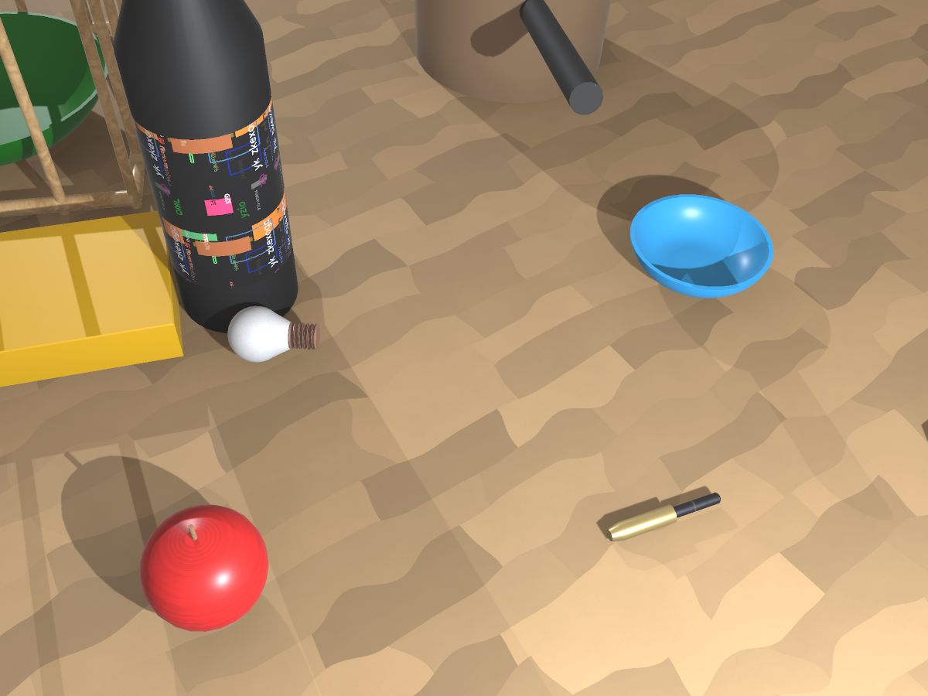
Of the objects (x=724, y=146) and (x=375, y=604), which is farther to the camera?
(x=724, y=146)

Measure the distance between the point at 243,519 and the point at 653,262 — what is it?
0.34 metres

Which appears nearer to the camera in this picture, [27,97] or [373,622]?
[373,622]

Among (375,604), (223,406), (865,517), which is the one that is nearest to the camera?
(375,604)

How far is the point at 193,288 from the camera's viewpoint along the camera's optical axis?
1.898 feet

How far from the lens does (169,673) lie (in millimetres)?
454

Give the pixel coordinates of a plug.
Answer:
[658,518]

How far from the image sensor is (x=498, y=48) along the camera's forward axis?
74.5cm

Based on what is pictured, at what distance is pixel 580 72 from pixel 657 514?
0.28 metres

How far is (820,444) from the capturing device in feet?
1.83

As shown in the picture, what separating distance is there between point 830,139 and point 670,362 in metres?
0.29

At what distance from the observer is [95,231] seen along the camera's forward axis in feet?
2.02

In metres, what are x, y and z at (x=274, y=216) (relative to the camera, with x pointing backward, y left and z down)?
(-0.556, 0.113, -0.078)

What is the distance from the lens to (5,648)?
0.46m

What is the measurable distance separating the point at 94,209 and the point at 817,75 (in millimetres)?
613

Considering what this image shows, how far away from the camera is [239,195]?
1.720ft

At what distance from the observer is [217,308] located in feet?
1.92

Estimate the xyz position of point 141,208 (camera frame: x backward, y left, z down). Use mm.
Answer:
(-679, 234, -101)
